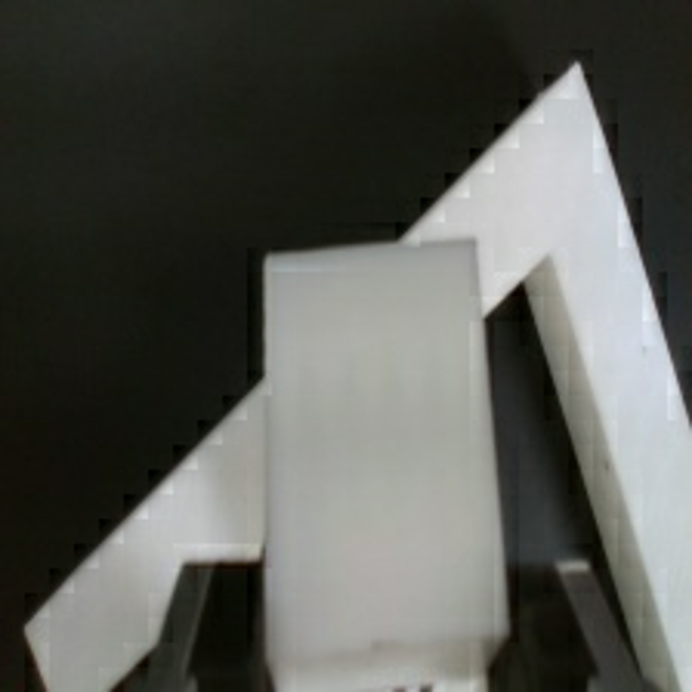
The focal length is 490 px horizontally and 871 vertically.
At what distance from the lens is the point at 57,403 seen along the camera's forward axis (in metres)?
0.164

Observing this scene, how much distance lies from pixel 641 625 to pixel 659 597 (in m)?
0.021

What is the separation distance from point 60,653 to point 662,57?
0.679 ft

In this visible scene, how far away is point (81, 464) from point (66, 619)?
0.126 ft

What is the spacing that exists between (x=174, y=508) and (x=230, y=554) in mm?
16

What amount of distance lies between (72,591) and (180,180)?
7.5 centimetres

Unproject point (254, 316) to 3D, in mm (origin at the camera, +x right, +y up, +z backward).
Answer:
(-32, 4, -162)

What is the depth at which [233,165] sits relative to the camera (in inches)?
6.26

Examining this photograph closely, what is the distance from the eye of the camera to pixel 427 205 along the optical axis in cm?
16.0

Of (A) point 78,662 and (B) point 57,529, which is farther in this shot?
(B) point 57,529

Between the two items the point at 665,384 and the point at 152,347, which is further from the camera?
the point at 152,347

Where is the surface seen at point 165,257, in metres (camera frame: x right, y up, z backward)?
(-0.061, 0.015, -0.161)

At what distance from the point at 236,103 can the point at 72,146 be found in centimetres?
5.4

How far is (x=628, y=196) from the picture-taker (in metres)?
0.159

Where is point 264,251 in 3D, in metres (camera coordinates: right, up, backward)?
(-0.029, 0.016, -0.161)

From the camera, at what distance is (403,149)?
0.520ft

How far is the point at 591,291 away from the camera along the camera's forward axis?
0.428 ft

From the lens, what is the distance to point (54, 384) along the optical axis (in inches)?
6.43

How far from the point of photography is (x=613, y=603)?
6.47 inches

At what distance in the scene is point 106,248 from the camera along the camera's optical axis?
16.1cm
